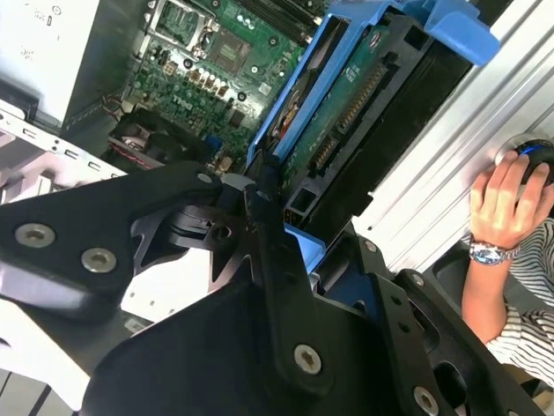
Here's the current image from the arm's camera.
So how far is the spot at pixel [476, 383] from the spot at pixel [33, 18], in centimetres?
Roughly 36 centimetres

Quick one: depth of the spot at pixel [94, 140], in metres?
Roughly 0.34 metres

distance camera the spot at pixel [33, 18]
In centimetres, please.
Roughly 27 centimetres

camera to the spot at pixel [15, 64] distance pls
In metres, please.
Roughly 0.29 metres

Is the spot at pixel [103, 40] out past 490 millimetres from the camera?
No

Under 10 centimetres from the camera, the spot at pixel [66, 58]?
No

